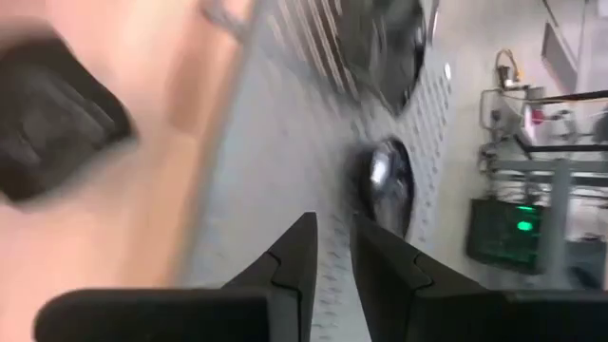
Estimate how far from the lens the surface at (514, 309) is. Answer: Its depth is about 1.4 inches.
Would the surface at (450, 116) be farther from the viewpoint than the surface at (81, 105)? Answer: Yes
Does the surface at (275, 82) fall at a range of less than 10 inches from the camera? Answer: Yes
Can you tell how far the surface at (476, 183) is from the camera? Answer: Looks like 108.4 inches.
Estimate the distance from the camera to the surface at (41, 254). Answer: Looks like 8.7 inches.
